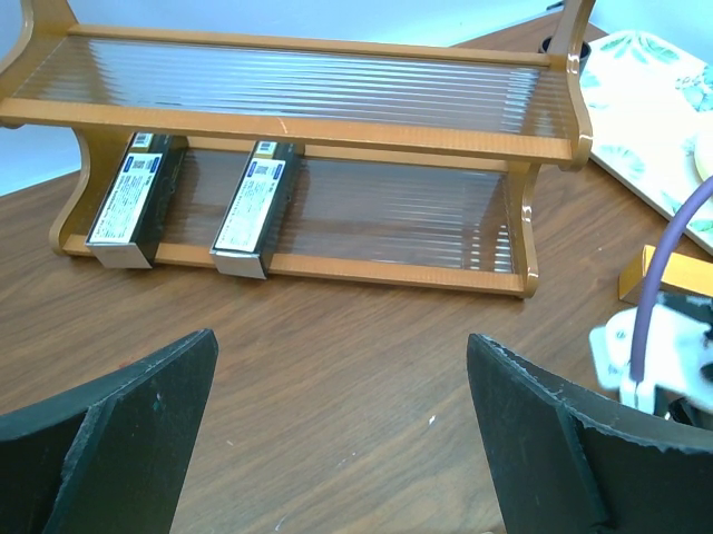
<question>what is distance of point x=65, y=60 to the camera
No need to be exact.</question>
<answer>From the viewpoint of this photo, point x=65, y=60 is 40 cm away.</answer>
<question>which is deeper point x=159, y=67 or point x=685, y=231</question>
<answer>When point x=159, y=67 and point x=685, y=231 are compared by camera distance, the farther is point x=685, y=231.</answer>
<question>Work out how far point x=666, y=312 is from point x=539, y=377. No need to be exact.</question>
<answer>As the crow flies, point x=666, y=312 to point x=539, y=377 is 25 cm.</answer>
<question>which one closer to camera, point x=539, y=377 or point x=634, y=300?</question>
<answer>Between point x=634, y=300 and point x=539, y=377, the nearer to the camera turns out to be point x=539, y=377.</answer>
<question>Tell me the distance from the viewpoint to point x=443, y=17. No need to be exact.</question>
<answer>The depth of point x=443, y=17 is 70 cm.</answer>
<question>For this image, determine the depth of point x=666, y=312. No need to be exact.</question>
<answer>The camera is separated from point x=666, y=312 by 29 cm.</answer>
